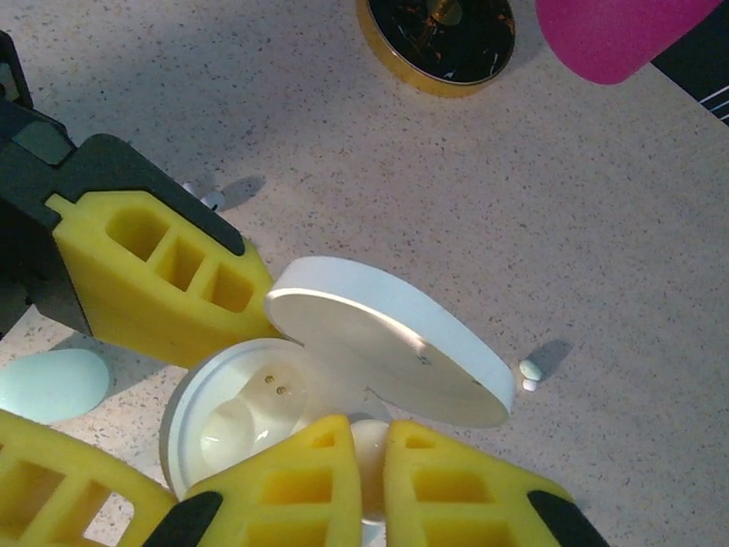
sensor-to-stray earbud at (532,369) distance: 37.8 cm
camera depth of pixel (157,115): 32.4 cm
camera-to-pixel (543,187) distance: 43.3 cm
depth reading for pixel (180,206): 10.0 cm
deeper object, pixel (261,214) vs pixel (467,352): pixel (261,214)
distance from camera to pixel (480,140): 41.7 cm
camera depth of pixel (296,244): 34.2 cm
